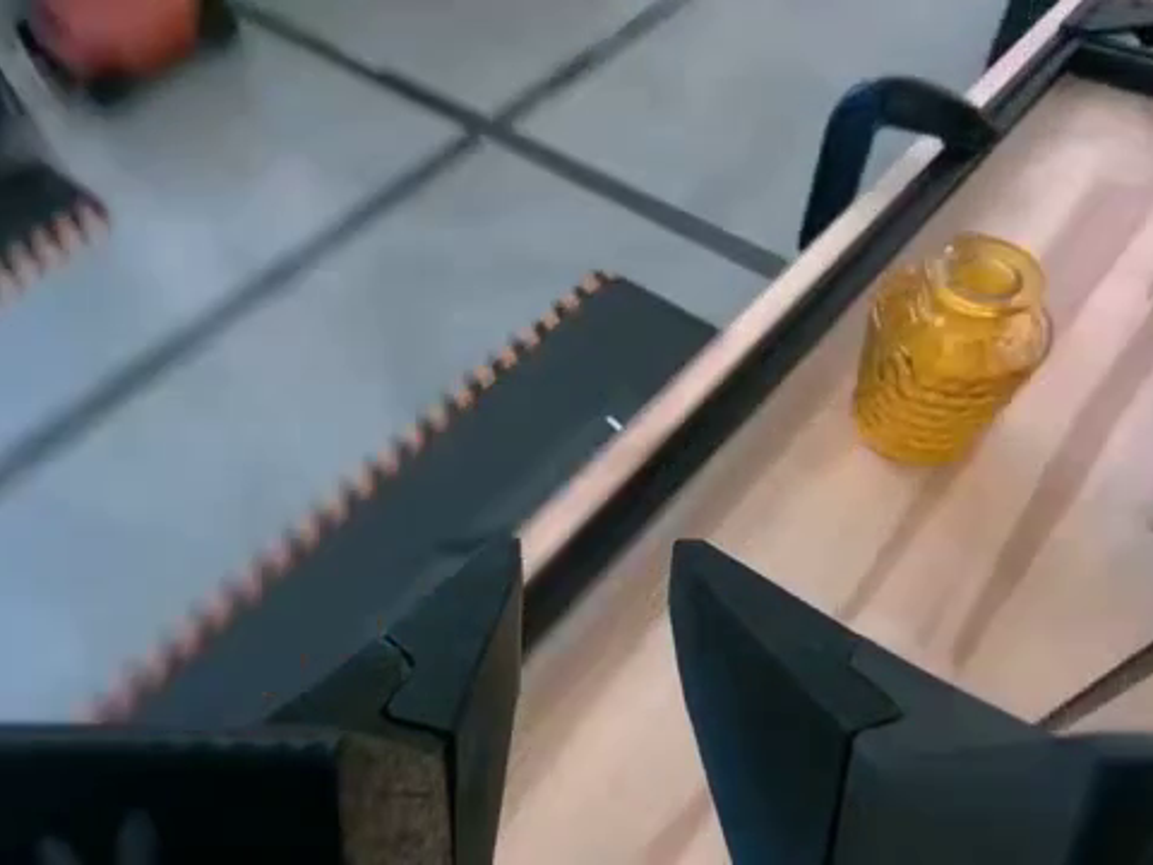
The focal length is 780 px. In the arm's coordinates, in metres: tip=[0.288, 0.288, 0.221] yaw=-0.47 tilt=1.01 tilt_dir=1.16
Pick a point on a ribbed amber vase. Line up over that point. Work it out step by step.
Ribbed amber vase: pixel (954, 349)
Where the gripper would land: below the picture
Error right in the picture ≈ 0.149 m
Error up in the picture ≈ 0.173 m
Picture right, in the arm's axes = (cos(yaw), sin(yaw)) = (cos(-0.47), sin(-0.47)) = (0.892, -0.453)
Picture up, in the arm's axes = (-sin(yaw), cos(yaw)) = (0.453, 0.892)
Move = error right × picture right + error up × picture up = 0.149 × (0.892, -0.453) + 0.173 × (0.453, 0.892) = (0.211, 0.087) m
Goal = tip + move = (0.288, 0.288) + (0.211, 0.087) = (0.499, 0.375) m
Length of the move = √(0.211² + 0.087²) = 0.228 m
Already lined up (within 0.02 m)? 0.228 ≥ 0.02, so no
